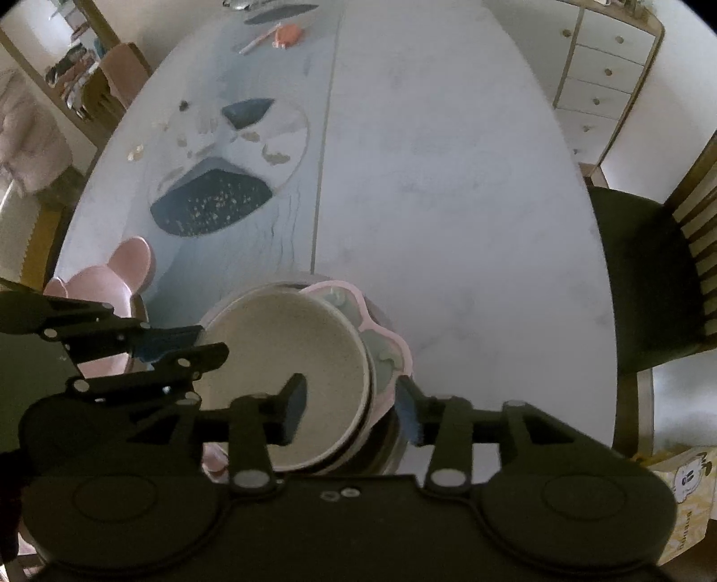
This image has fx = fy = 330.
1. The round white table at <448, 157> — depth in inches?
13.1
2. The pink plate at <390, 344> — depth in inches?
8.3
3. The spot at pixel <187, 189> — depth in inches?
15.2
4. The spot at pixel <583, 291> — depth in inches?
10.3
